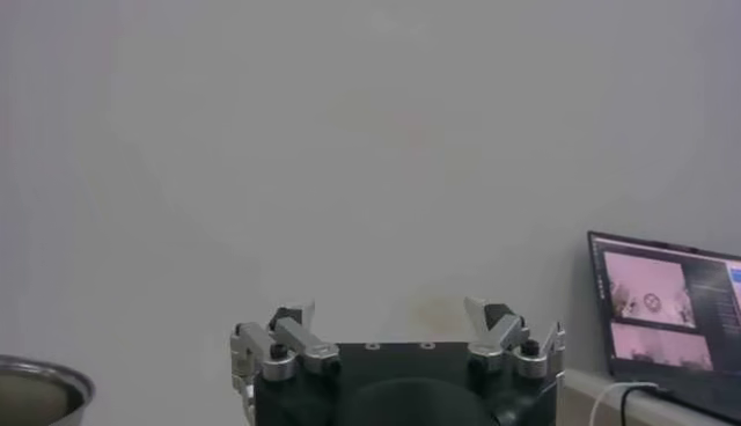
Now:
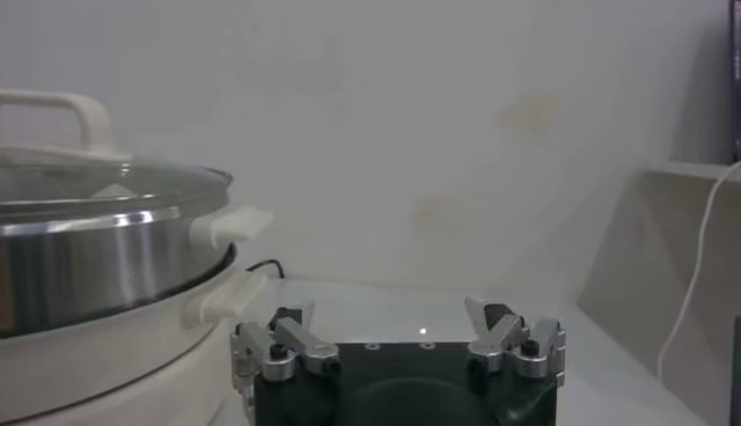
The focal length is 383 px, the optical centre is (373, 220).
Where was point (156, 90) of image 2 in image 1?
[66, 257]
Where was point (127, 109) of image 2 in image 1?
[26, 272]
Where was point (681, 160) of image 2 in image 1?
[572, 365]
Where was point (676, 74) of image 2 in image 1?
[557, 288]
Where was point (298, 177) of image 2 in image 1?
[199, 360]
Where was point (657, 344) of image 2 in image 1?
out of view
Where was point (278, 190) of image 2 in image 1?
[174, 372]
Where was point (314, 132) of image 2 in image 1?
[225, 313]
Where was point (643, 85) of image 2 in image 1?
[531, 294]
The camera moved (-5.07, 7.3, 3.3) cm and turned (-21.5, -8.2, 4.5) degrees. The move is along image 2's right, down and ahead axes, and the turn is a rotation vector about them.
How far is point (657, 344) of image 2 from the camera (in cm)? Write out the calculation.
Same point in image 1: out of view, so can't triangulate
Depth by eye ≈ 69.9 cm
